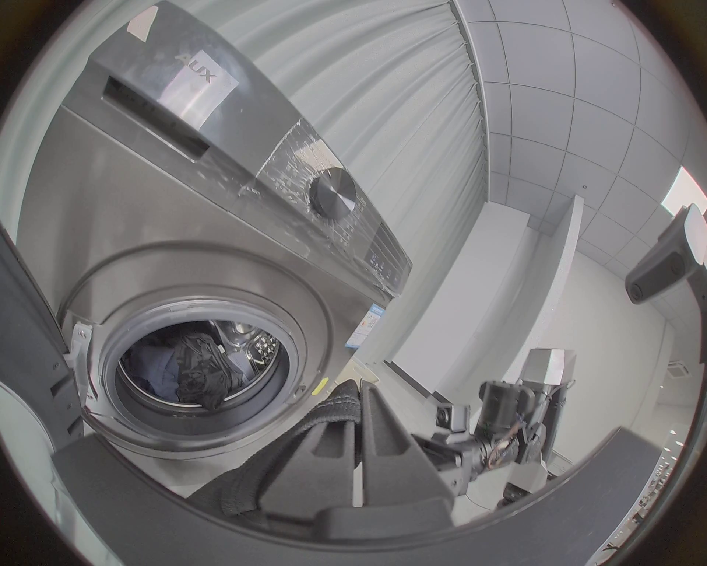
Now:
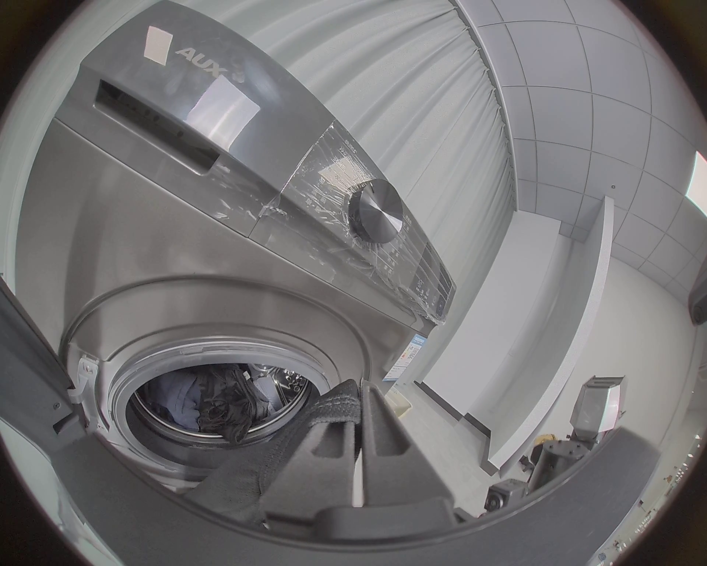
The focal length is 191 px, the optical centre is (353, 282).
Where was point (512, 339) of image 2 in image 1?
[477, 321]
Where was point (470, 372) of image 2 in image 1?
[437, 352]
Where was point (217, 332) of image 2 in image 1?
[200, 292]
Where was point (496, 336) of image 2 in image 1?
[462, 318]
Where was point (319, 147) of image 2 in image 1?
[287, 141]
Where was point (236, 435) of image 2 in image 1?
[214, 403]
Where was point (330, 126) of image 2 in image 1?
[297, 123]
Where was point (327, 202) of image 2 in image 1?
[292, 185]
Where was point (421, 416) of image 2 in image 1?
[390, 393]
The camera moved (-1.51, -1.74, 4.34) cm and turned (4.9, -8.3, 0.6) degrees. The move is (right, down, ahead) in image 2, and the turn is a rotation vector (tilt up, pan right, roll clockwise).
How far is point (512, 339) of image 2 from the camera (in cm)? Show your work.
Match in image 1: (477, 321)
Lens distortion: too large to triangulate
Estimated depth ≈ 178.7 cm
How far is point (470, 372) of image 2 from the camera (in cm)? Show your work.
Match in image 1: (437, 352)
Lens distortion: too large to triangulate
Estimated depth ≈ 190.9 cm
